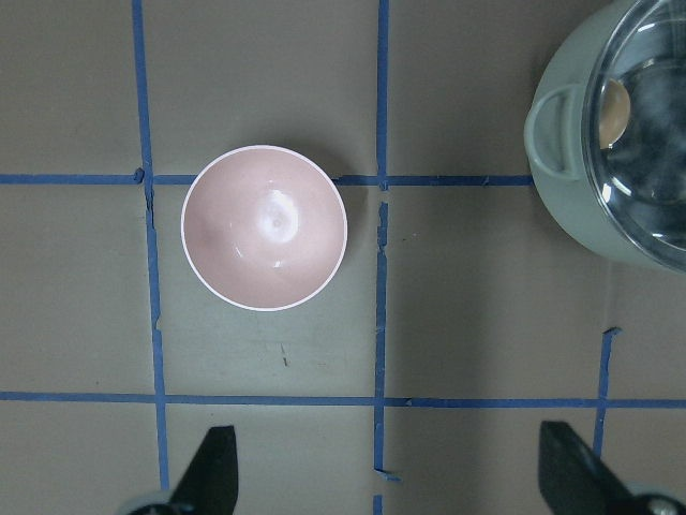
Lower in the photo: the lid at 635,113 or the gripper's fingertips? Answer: The gripper's fingertips
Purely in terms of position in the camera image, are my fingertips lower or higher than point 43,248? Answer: Lower
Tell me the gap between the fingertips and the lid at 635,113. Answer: Approximately 41.9 centimeters
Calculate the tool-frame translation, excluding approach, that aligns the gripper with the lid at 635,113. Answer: Right: 24.4 centimeters, up: 15.5 centimeters
